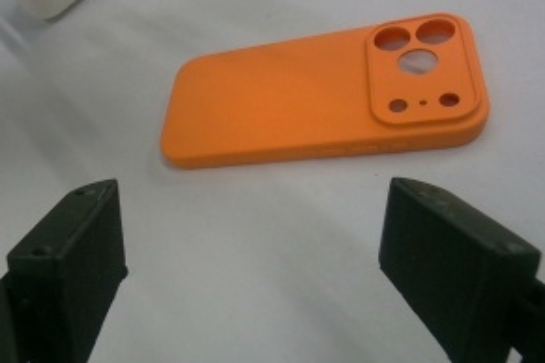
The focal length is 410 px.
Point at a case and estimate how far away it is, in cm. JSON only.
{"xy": [315, 90], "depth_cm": 19.9}
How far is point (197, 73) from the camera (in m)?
0.234
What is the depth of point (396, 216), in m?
0.098
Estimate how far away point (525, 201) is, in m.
0.153
